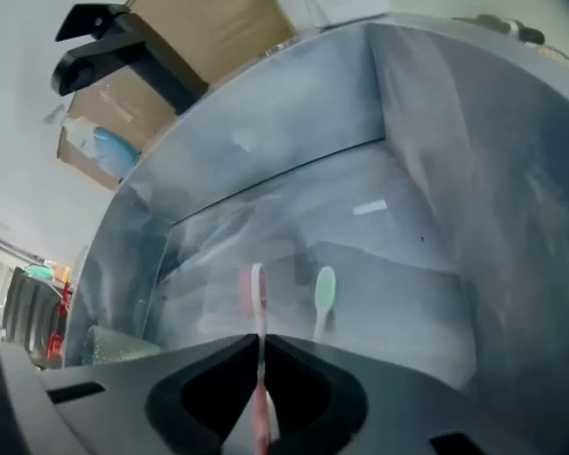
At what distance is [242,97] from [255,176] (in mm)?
104

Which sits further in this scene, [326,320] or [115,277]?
[115,277]

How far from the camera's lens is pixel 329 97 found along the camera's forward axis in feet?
0.51

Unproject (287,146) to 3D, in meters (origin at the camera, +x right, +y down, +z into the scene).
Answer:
(0.006, -0.096, 0.201)

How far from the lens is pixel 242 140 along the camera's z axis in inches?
7.47

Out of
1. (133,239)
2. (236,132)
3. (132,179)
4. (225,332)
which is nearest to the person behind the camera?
(225,332)

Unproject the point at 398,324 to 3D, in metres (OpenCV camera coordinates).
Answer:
(0.083, 0.065, 0.104)

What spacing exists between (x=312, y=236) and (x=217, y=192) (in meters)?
0.17

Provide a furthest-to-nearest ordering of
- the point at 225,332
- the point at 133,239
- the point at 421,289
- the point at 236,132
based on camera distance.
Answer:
the point at 133,239 > the point at 236,132 > the point at 225,332 > the point at 421,289

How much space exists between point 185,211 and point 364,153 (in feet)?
0.96

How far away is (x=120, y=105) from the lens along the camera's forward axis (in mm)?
211

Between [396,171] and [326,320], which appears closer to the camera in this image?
[326,320]

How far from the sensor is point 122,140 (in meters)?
0.19

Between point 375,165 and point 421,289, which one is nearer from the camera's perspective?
point 421,289

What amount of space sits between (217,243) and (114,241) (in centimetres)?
18.4

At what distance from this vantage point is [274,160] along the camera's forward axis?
0.710ft

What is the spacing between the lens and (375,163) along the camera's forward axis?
0.18 metres

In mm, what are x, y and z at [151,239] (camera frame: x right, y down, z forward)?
(-250, 17, 276)

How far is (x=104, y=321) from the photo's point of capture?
15.5 centimetres

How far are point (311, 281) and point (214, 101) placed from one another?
0.20m

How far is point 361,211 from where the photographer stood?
164 mm

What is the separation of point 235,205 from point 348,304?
20.0 centimetres

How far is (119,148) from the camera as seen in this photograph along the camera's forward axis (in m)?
0.19
